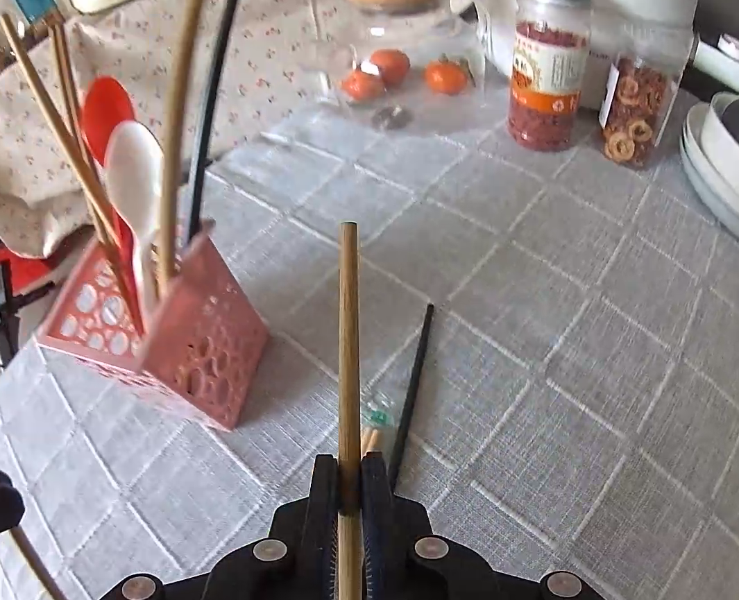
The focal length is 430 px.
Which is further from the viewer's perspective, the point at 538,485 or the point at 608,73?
the point at 608,73

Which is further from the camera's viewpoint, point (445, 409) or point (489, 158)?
point (489, 158)

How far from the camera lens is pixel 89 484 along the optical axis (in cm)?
21.8

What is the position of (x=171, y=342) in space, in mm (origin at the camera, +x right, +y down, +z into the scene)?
(-83, 16, 166)

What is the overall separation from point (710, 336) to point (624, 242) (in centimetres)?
9.1

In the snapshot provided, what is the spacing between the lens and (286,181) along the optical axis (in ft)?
1.11

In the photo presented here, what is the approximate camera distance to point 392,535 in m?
0.08

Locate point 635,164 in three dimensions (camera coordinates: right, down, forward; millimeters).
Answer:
(231, -126, 308)

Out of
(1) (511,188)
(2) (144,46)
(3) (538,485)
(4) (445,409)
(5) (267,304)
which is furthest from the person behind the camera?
(2) (144,46)

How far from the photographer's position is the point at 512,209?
0.963 feet

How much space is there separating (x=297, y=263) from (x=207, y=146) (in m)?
0.14

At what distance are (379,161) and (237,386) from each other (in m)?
0.21

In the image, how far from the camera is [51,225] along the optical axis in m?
0.55

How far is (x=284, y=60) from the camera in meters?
0.51

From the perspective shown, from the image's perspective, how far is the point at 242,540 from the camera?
195mm

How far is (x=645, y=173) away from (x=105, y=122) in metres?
0.39

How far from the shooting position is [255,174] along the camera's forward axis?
0.35m

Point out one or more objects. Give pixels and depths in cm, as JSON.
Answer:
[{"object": "black chopstick", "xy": [413, 383], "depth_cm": 23.2}, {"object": "pink perforated holder", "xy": [183, 334], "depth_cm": 17.5}]
